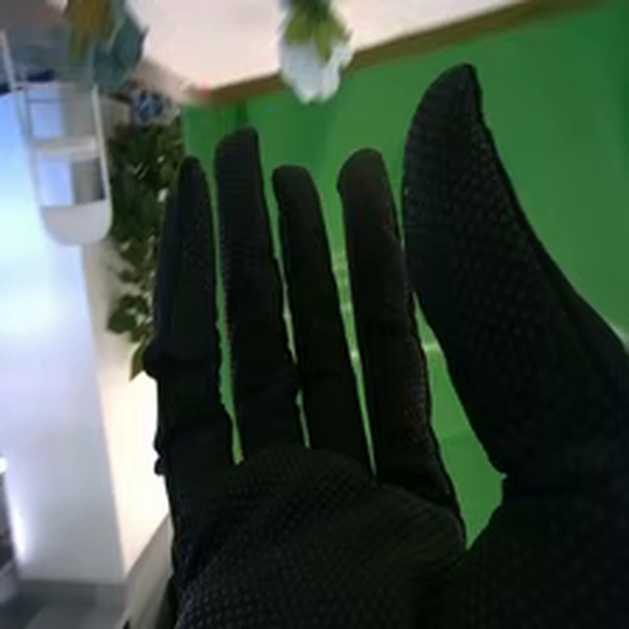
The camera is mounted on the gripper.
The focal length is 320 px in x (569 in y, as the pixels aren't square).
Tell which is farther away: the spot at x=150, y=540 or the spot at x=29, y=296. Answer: The spot at x=150, y=540
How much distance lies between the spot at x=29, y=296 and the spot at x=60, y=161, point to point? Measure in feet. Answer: 2.2 feet
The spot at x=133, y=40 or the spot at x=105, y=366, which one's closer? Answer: The spot at x=133, y=40
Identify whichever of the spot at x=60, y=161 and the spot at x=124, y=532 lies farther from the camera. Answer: The spot at x=124, y=532
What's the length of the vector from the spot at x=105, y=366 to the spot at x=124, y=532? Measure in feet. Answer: 2.7 feet
